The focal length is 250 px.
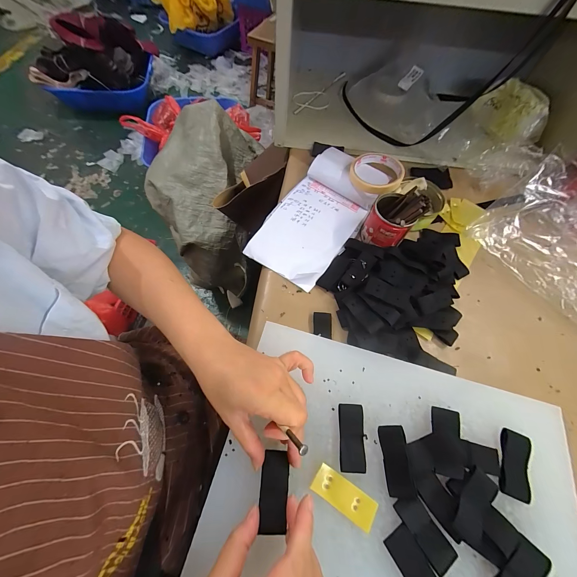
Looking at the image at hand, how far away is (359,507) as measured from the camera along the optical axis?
236 mm

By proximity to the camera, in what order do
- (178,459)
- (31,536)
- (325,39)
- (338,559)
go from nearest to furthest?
(31,536) < (338,559) < (178,459) < (325,39)

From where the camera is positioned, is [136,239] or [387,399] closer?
[387,399]

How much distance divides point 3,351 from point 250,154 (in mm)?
915

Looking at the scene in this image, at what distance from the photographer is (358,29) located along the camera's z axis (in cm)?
56.9

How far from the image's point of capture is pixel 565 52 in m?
0.531

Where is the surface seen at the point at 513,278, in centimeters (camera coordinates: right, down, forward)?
(36.8, -1.7, 40.5)

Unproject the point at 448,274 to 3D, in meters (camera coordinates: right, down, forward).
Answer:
(0.253, -0.022, 0.390)

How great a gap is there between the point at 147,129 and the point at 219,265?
1119mm

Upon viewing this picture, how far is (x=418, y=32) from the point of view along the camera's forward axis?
555 mm

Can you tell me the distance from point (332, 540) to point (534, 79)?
101.8 cm

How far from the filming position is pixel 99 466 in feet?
0.601

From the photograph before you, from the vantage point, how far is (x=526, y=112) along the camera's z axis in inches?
19.73

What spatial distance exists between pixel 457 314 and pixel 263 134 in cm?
159.6

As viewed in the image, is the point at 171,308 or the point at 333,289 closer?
the point at 171,308

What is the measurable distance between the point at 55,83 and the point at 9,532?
8.224ft

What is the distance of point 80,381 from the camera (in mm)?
199

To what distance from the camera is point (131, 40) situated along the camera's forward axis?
1815mm

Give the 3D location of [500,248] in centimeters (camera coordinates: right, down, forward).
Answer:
(36.3, -6.9, 42.4)

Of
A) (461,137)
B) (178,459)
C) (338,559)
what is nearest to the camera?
(338,559)

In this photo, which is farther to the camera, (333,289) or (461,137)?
(461,137)

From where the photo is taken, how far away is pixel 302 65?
26.16 inches

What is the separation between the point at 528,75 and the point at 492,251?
555mm
